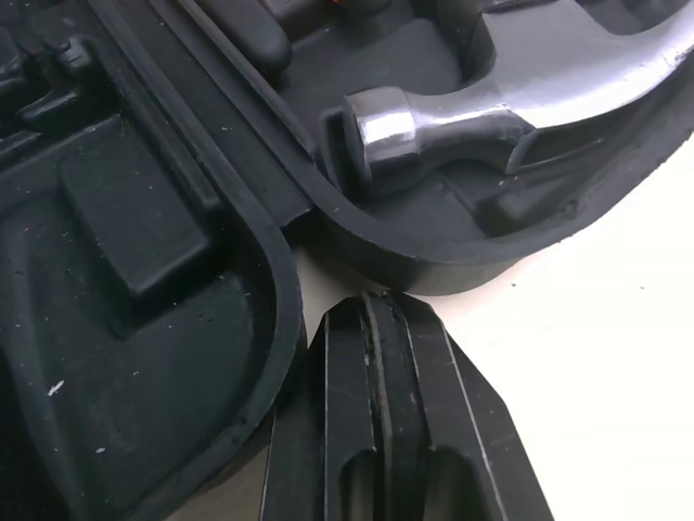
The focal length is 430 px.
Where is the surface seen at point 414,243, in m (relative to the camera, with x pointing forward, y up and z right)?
(0.075, 0.003, 0.012)

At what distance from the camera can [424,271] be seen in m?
0.079

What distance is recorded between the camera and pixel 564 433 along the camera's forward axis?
0.086 metres

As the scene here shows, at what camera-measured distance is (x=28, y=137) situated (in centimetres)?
11.3

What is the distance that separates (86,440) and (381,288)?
0.232 feet

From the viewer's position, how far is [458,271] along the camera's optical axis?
7.8 cm

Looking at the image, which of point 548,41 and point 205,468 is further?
point 548,41

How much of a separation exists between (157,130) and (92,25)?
4.7cm

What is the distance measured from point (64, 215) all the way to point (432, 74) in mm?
101

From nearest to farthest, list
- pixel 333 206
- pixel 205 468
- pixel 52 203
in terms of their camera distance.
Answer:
pixel 205 468 → pixel 333 206 → pixel 52 203

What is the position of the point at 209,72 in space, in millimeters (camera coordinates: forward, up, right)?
(103, 47, -34)

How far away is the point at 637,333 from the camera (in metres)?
0.093

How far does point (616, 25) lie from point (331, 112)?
7.5 cm

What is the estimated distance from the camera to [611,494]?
0.265 ft

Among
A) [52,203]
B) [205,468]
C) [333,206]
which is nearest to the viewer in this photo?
[205,468]

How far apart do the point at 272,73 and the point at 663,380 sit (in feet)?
0.388

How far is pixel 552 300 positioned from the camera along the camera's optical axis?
0.098 m

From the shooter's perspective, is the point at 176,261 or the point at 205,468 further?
the point at 176,261

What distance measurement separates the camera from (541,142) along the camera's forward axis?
0.092m

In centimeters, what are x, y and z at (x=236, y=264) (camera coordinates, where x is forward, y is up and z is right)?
(9.3, 0.0, -2.4)

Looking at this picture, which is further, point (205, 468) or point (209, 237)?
point (209, 237)

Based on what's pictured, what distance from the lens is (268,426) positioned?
0.215 ft

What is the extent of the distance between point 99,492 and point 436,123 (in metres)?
0.101
